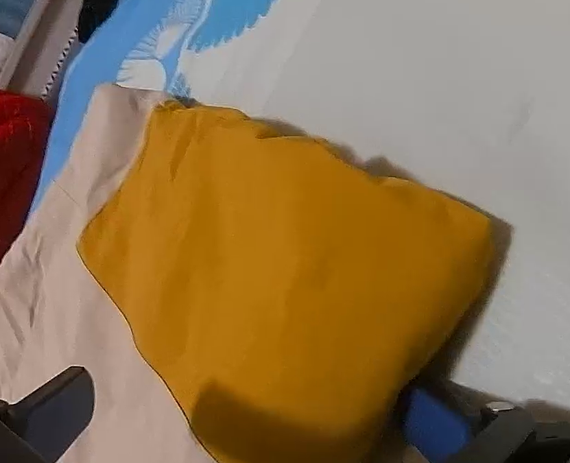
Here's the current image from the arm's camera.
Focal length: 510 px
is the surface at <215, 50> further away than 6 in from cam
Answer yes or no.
Yes
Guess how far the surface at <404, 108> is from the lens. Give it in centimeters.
19.5
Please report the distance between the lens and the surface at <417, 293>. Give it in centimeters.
12.5
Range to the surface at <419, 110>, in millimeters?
188
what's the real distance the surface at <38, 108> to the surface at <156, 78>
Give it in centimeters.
46.9
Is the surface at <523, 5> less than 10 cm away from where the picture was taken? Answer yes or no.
No
